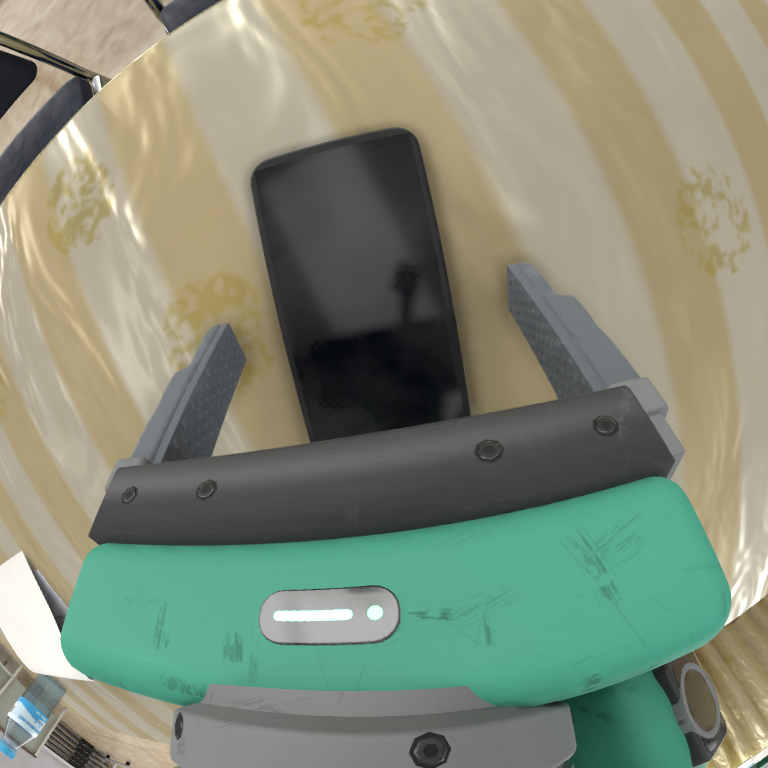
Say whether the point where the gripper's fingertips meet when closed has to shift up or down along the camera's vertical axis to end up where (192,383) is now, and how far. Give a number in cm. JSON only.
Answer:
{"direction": "down", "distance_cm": 2.8}

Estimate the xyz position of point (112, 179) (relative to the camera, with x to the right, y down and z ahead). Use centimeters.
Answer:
(-14.5, -10.9, 15.4)

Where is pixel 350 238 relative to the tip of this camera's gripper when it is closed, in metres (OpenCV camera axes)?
(-0.007, -0.031, 0.000)

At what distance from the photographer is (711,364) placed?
162 millimetres

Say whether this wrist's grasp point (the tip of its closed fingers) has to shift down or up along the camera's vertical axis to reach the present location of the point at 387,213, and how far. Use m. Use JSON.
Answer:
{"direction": "up", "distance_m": 0.041}

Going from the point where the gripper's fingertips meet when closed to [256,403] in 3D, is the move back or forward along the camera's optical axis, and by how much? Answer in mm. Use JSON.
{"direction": "forward", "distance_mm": 31}

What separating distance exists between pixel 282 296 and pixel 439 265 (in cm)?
6.6

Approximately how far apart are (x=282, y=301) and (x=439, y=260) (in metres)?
0.067

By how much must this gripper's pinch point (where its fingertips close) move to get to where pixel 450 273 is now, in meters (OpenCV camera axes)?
(0.035, -0.019, 0.011)

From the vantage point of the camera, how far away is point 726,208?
139 millimetres

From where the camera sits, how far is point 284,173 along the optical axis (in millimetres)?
144

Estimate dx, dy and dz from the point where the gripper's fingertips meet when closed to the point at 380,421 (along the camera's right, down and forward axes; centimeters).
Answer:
(0.5, 4.4, 2.0)

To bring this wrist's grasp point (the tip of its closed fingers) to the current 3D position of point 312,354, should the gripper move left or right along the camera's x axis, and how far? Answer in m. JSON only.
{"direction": "left", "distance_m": 0.024}

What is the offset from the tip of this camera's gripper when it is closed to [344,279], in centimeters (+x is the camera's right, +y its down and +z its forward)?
(-1.0, -1.5, 0.5)

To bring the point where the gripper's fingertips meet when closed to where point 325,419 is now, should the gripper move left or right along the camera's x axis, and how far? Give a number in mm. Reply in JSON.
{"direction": "left", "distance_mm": 19}

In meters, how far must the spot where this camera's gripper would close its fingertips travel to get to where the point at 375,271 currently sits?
0.018

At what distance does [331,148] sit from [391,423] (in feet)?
0.396

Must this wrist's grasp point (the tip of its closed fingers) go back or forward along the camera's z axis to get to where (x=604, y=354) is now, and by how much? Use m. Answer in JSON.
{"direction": "back", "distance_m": 0.061}

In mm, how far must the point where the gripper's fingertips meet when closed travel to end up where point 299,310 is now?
30

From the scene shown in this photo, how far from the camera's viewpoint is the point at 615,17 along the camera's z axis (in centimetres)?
11.5
